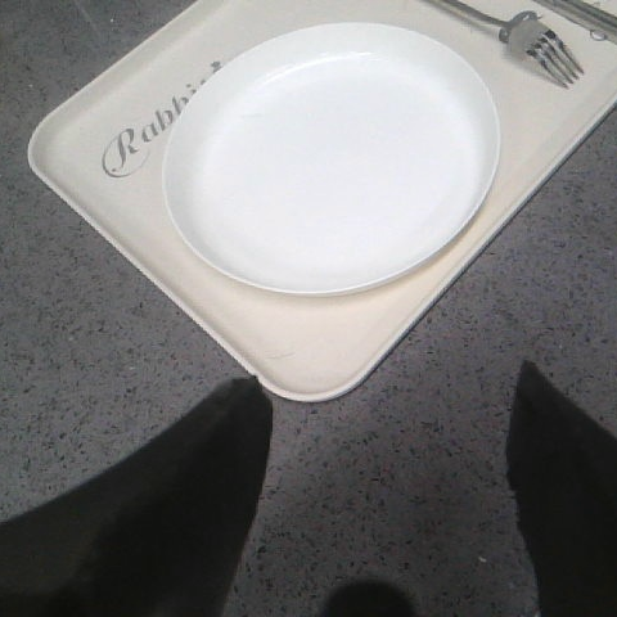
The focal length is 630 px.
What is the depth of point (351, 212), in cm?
34.1
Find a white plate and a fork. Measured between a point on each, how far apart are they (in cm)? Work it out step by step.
White plate: at (334, 154), depth ≈ 36.1 cm
Fork: at (530, 39), depth ≈ 37.7 cm
Gap in the image plane ≈ 13.5 cm
Depth gap = 37.7 - 36.1 = 1.6 cm
Straight-line distance = √(gap in the image plane² + depth gap²) = √(13.5² + 1.6²) = 13.6 cm
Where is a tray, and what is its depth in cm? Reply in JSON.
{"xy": [95, 148], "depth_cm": 39.0}
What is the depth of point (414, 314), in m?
0.302
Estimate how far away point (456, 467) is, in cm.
27.5
